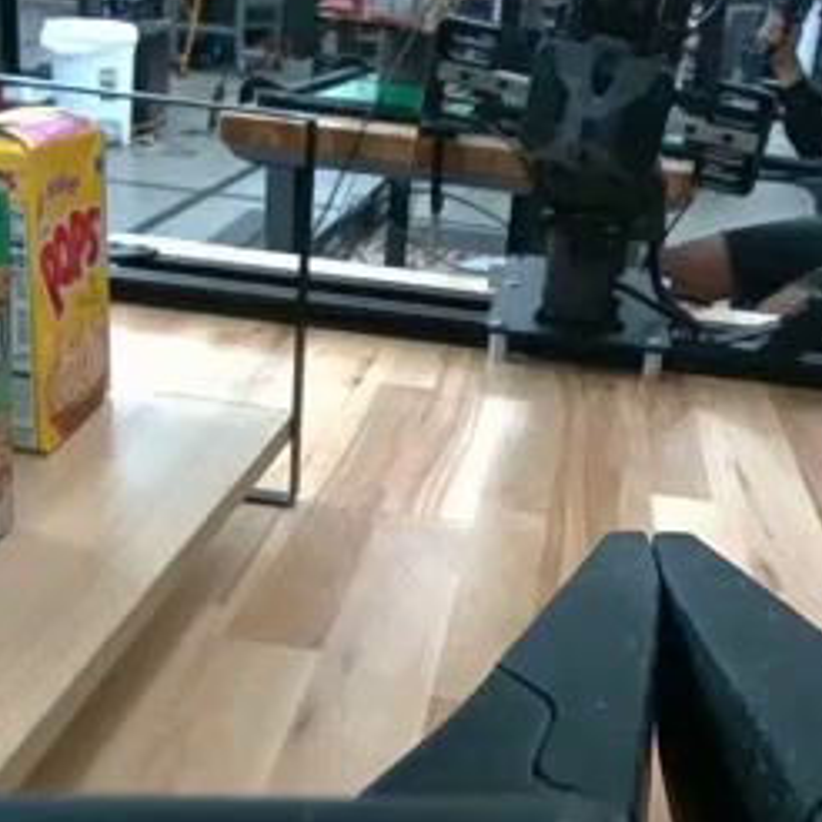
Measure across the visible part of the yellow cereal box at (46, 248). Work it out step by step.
True size ~ 13.5 cm
Endpoints: (8, 110), (92, 412)
Size in the image = sqrt((92 - 8)**2 + (412 - 110)**2) = 313 px
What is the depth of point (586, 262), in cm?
75.2
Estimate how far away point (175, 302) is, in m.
0.775
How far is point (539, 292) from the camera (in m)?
0.814
